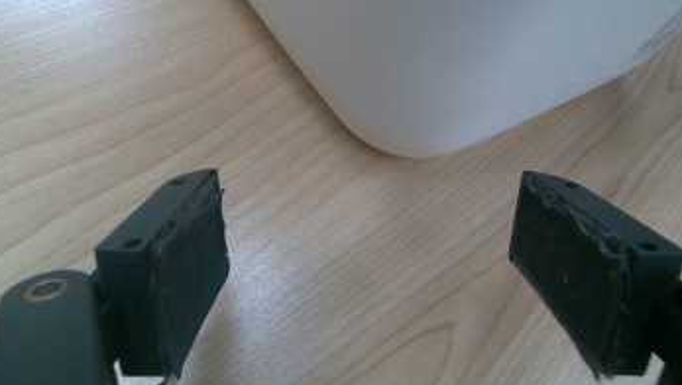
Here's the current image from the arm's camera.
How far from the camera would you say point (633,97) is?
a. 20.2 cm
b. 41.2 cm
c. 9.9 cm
a.
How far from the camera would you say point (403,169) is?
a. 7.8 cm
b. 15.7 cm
b.
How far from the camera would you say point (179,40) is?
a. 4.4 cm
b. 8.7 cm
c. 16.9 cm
c.
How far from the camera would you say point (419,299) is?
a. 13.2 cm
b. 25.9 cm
a.
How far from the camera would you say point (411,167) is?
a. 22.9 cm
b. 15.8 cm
b.
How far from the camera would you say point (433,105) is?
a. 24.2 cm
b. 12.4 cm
b.
